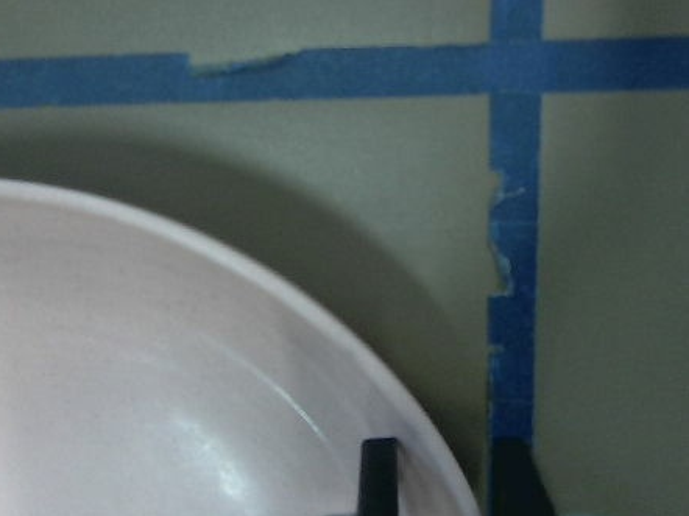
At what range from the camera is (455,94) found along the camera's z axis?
0.455 feet

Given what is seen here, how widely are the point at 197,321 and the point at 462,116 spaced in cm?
7.2

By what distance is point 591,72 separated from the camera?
13.4 cm

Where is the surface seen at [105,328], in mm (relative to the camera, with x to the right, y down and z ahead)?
(-53, 16, 165)

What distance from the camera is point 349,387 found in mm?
158

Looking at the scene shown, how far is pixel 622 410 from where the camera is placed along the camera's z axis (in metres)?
0.154

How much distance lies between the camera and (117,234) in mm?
153

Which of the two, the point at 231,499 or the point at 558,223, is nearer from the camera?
the point at 558,223

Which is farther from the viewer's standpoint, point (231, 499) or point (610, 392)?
point (231, 499)

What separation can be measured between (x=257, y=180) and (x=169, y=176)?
0.019 meters

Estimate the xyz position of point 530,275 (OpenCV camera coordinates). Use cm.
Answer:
(3.8, 0.4, 14.8)

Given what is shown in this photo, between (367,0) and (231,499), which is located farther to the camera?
(231,499)

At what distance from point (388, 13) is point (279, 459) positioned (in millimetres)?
102

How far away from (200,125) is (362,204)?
37 millimetres

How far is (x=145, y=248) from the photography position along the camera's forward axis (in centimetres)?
15.3

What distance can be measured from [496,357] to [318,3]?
81mm

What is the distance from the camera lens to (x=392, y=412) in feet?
0.510

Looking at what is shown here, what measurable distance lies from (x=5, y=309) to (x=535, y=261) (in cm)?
11.6

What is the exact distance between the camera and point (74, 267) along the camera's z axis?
0.520ft

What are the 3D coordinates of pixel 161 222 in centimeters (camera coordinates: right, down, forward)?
(-3.8, -0.7, 15.2)

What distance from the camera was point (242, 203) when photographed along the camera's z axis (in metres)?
0.151
